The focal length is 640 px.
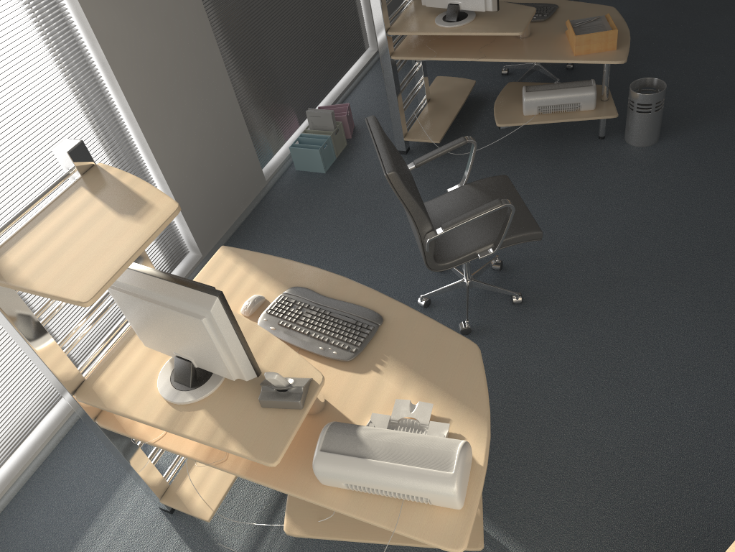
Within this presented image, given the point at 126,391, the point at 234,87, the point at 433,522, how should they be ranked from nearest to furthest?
the point at 433,522, the point at 126,391, the point at 234,87

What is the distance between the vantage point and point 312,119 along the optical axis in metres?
4.60

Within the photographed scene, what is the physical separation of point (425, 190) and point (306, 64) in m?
1.51

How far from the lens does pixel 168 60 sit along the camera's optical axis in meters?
3.49

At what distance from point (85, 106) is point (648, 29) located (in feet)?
14.3

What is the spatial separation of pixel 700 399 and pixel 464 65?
3512 millimetres

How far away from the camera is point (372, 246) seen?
12.6 ft

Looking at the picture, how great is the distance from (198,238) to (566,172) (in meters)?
2.34

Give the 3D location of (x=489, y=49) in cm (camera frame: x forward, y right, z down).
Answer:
(382, 73, -136)

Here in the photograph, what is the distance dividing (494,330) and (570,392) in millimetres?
504

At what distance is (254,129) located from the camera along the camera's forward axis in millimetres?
4389

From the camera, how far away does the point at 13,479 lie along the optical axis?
9.96ft

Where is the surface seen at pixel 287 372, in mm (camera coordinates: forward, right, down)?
(2081, -262, 316)

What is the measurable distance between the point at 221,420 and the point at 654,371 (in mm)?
1946

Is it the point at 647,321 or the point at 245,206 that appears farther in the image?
the point at 245,206

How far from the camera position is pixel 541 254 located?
11.6 feet

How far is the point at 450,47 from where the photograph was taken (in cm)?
394

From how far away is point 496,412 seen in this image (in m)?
2.86

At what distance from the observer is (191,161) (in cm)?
378

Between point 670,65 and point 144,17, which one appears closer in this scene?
point 144,17

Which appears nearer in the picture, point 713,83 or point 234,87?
point 234,87

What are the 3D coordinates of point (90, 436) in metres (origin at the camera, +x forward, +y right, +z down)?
(3.19, -1.39, 0.80)

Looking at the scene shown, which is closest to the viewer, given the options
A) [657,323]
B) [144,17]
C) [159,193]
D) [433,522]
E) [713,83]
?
[433,522]
